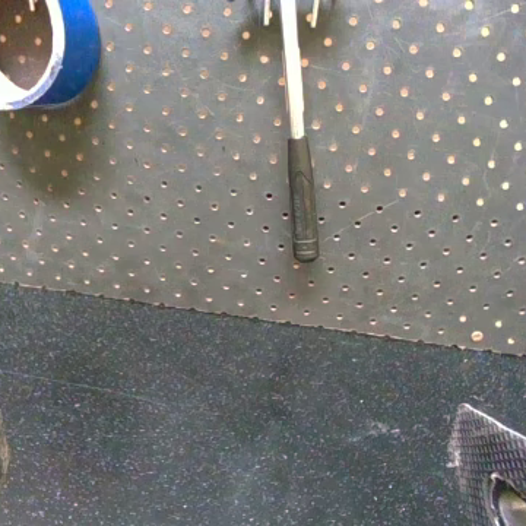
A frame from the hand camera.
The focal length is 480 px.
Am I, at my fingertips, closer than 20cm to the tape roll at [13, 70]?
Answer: no
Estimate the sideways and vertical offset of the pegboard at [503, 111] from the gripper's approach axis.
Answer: right by 16.2cm; up by 2.0cm
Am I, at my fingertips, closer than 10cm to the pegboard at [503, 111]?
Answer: no
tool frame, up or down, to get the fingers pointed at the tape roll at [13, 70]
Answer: up
